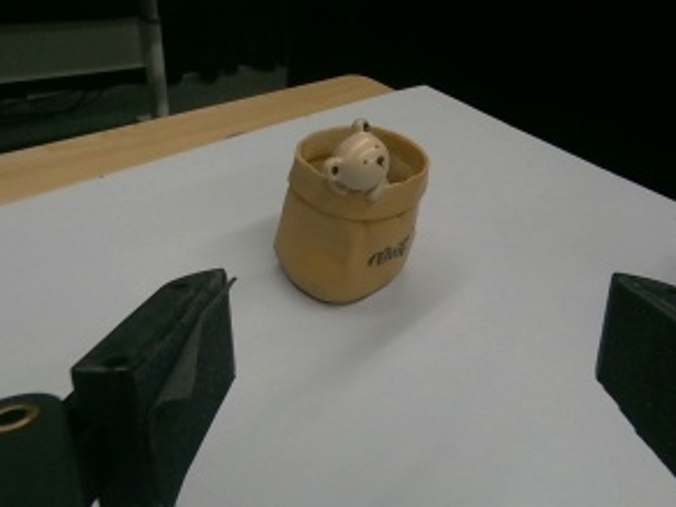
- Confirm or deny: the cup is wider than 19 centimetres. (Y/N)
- N
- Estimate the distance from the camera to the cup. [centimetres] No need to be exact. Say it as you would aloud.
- twenty-six centimetres
